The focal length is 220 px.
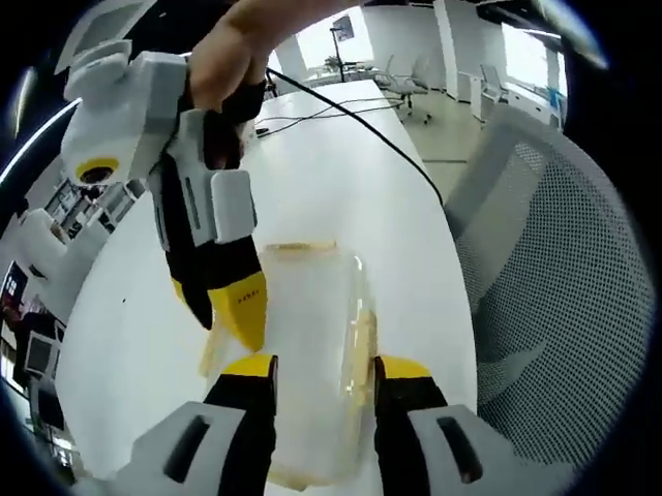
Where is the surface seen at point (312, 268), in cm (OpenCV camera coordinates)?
(-1.7, 1.5, 25.8)

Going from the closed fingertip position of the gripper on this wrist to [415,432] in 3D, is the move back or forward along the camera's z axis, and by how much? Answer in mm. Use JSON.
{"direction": "back", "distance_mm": 80}

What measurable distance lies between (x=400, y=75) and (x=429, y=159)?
1.32m

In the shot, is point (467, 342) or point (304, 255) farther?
point (304, 255)

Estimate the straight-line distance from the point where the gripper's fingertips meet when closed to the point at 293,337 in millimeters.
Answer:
95

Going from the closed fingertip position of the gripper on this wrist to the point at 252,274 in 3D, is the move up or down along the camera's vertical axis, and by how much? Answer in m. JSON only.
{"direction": "up", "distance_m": 0.041}

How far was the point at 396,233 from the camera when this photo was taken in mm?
264

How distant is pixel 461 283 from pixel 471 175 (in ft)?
0.44

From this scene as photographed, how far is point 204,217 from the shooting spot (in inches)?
3.43

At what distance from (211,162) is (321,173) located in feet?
1.09

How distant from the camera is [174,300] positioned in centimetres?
27.6

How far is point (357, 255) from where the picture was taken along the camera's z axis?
255 mm

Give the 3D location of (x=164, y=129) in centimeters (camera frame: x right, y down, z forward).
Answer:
(-7.5, -5.8, 6.7)

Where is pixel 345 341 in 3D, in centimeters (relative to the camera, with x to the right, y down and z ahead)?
(1.7, 8.1, 19.5)

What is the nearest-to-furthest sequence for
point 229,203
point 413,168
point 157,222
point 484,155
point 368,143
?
point 229,203
point 157,222
point 484,155
point 413,168
point 368,143

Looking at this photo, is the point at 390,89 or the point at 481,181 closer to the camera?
the point at 481,181

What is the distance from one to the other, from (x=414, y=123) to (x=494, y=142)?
10.177 ft

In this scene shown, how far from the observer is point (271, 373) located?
0.282ft

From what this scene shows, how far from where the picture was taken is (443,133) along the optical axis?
220.0 cm

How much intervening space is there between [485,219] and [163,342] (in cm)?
46.4

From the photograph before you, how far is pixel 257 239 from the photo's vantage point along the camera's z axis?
1.031 ft

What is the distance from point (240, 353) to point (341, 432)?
0.431ft

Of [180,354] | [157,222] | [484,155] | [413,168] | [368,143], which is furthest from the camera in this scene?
[368,143]

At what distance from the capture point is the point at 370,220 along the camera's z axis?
0.29m

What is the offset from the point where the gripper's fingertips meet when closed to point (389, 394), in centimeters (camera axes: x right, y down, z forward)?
(2.7, 0.4, -5.3)

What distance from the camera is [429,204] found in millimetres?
285

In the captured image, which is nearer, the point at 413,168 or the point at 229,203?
the point at 229,203
